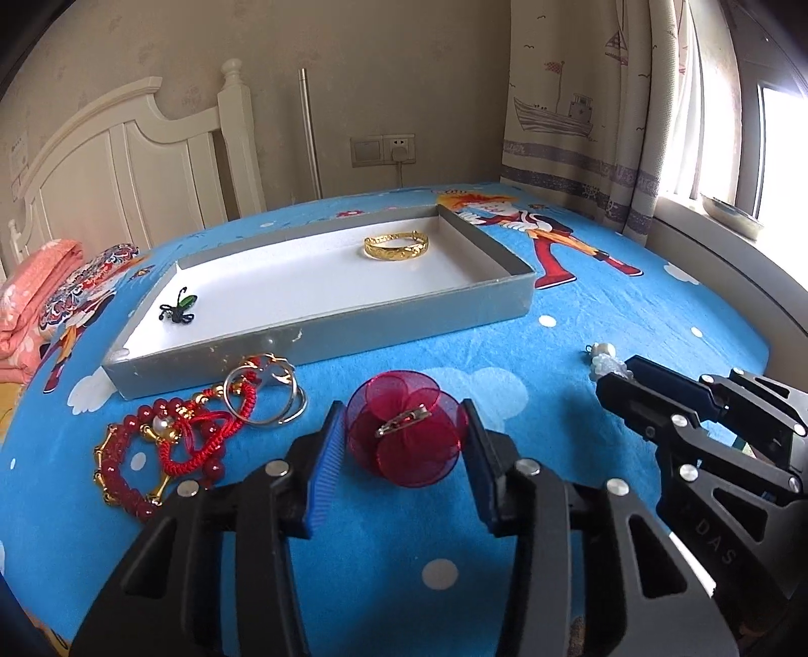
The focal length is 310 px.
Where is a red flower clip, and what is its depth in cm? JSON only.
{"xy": [406, 436], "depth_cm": 10.2}
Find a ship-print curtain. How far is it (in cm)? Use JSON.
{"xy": [580, 116], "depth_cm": 43.5}
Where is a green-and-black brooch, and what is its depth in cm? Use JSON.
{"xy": [177, 309], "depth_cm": 21.9}
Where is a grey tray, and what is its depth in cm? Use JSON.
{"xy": [354, 329], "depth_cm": 16.9}
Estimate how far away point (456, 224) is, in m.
0.284
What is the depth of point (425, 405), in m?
0.110
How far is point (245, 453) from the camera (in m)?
0.128
